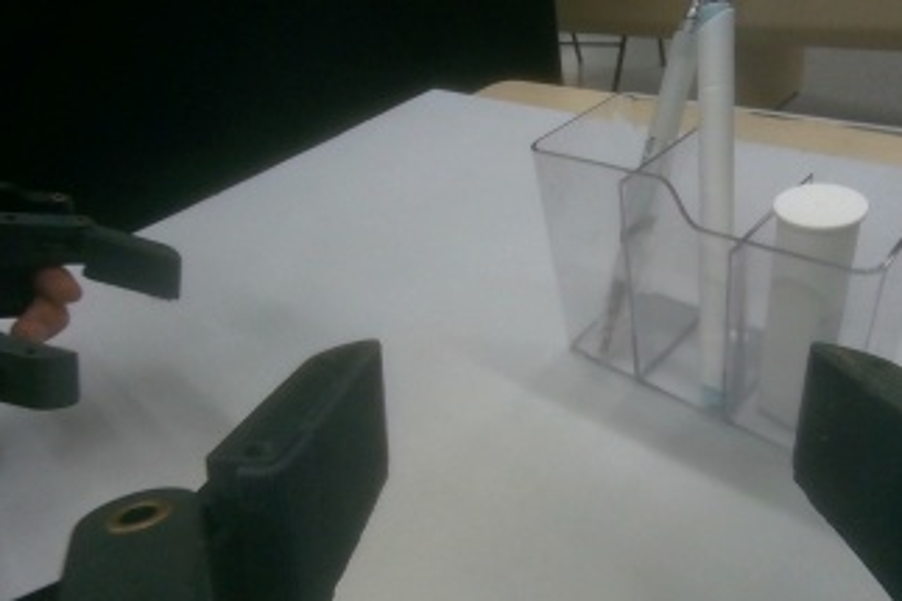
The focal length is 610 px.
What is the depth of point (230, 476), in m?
0.063
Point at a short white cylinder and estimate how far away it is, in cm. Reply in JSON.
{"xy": [822, 211], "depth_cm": 18.2}
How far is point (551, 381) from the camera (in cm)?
27.7
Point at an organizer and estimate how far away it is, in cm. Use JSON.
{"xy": [632, 244], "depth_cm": 21.9}
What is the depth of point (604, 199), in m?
0.215
